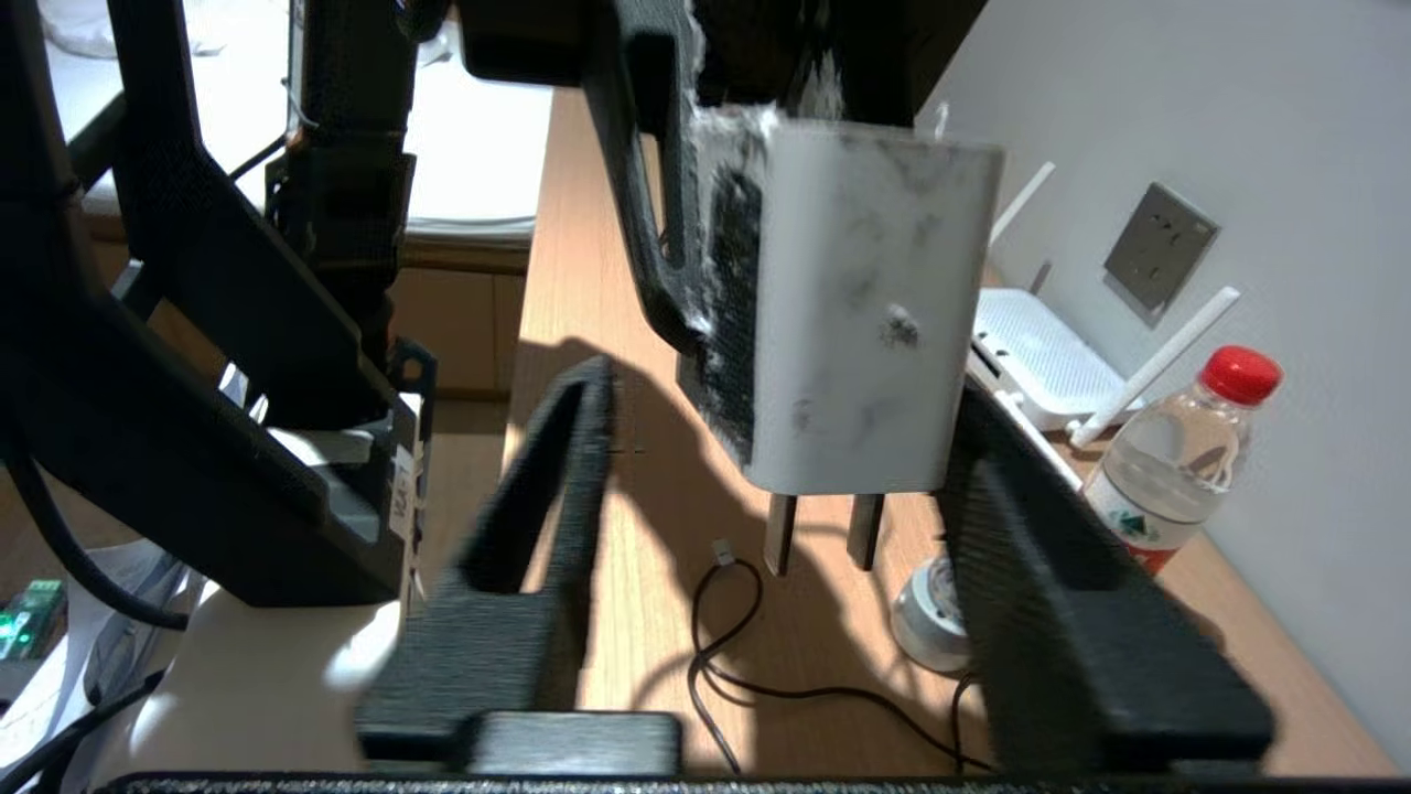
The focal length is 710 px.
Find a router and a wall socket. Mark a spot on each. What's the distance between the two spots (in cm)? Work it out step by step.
Router: at (1035, 358), depth ≈ 69.2 cm
Wall socket: at (1159, 245), depth ≈ 68.4 cm
Gap in the image plane ≈ 16.2 cm
Depth gap = 69.2 - 68.4 = 0.8 cm
Straight-line distance = sqrt(gap in the image plane^2 + depth gap^2) = sqrt(16.2^2 + 0.8^2) = 16.2 cm
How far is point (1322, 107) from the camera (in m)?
0.535
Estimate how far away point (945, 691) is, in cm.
41.4
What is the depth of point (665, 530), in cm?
48.9
